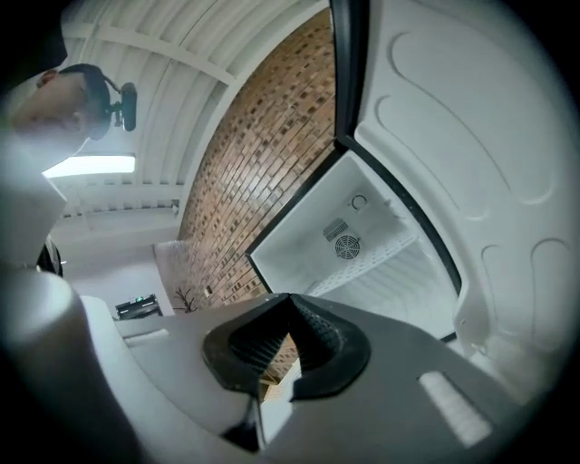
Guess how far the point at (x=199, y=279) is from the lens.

1559 millimeters

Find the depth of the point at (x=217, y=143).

1016 millimeters

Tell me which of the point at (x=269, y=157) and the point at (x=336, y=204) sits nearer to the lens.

the point at (x=336, y=204)

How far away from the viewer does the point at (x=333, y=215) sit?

450 millimeters

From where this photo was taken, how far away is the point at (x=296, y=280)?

440 millimeters

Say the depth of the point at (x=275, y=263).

431 millimeters

